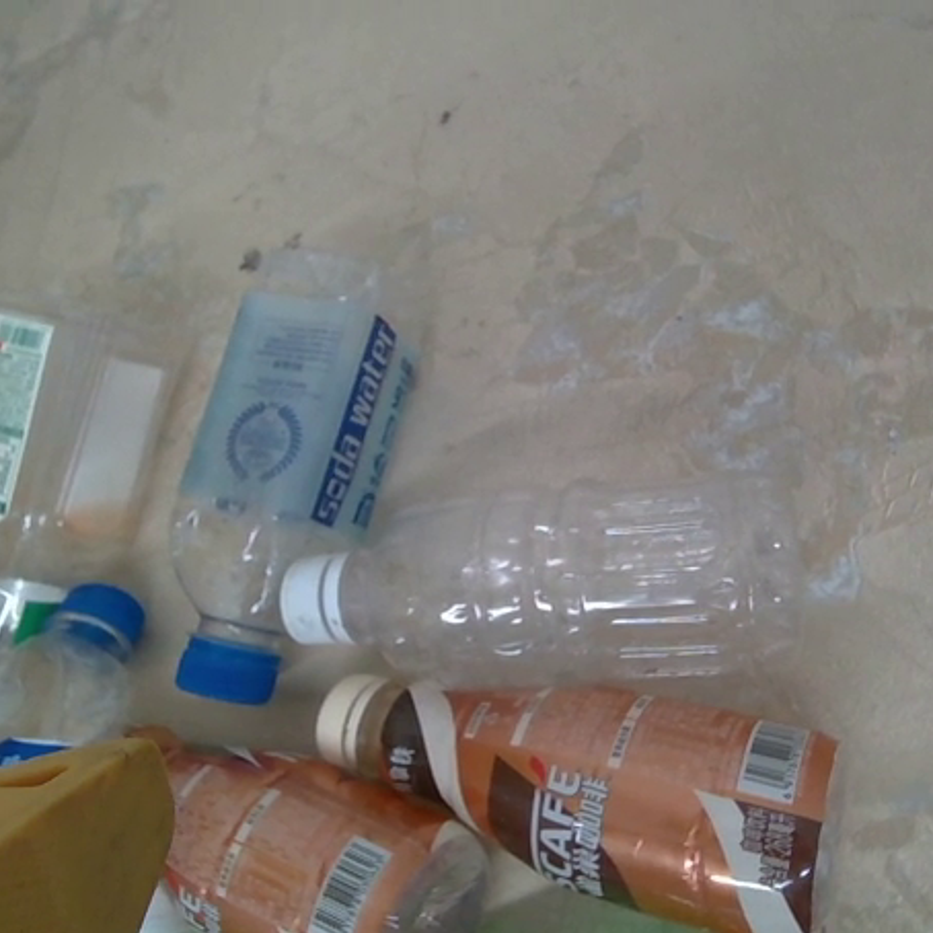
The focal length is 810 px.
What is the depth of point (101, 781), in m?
0.082
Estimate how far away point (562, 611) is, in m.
0.228
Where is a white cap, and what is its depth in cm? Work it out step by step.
Location: (309, 596)
Edges: (312, 557), (319, 643)
Apparent size = √((319 − 312)² + (643 − 557)²) = 86 px
True size ≈ 2.8 cm
Depth = focal length × true size / apparent size = 810 × 2.8 / 86 = 26.4 cm
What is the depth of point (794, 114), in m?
0.318
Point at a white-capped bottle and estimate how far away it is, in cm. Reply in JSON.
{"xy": [586, 580], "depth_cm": 22.7}
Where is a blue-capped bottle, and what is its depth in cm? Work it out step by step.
Location: (317, 375)
Edges: (213, 696), (351, 262)
Apparent size = √((351 − 213)² + (696 − 262)²) = 455 px
True size ≈ 15.9 cm
Depth = focal length × true size / apparent size = 810 × 15.9 / 455 = 28.3 cm
